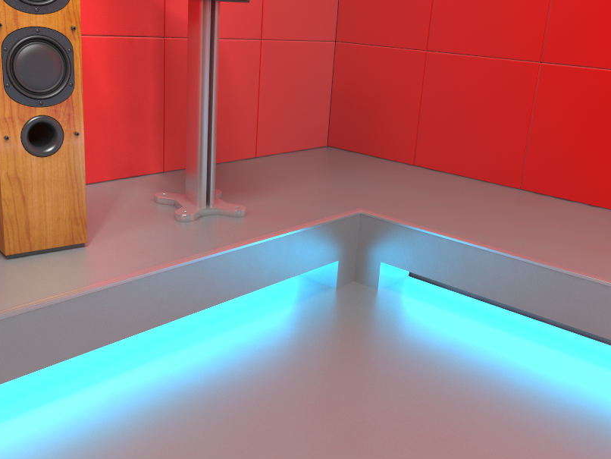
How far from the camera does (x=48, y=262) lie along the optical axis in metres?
1.64

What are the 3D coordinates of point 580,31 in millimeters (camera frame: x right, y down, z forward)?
(1000, -720, 2432)

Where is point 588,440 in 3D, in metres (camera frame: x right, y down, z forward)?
(0.63, 0.47, 1.51)

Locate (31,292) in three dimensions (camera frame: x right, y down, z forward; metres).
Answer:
(-0.60, 0.14, 1.47)

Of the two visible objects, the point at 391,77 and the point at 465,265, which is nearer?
the point at 465,265

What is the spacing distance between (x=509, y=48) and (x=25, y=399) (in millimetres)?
2102

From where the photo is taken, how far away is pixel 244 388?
1619 millimetres

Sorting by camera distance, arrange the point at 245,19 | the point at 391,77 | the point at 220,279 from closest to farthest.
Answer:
the point at 220,279, the point at 245,19, the point at 391,77

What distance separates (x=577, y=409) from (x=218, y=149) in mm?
1700

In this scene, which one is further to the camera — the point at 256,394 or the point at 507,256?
the point at 507,256

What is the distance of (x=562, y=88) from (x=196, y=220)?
1468mm

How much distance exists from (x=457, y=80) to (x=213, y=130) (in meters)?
1.23

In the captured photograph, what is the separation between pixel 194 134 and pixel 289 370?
79cm

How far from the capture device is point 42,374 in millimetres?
1620

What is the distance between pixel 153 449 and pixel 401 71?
2078 millimetres

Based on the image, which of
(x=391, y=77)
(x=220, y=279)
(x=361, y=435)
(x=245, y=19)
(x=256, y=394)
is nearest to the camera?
(x=361, y=435)

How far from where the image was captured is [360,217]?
225 cm

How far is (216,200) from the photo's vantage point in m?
2.17

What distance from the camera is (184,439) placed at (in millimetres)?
1417

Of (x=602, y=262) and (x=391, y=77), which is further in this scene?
(x=391, y=77)

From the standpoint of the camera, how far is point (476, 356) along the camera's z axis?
6.07ft

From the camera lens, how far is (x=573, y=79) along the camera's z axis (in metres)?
2.48

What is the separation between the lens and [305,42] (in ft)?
9.84
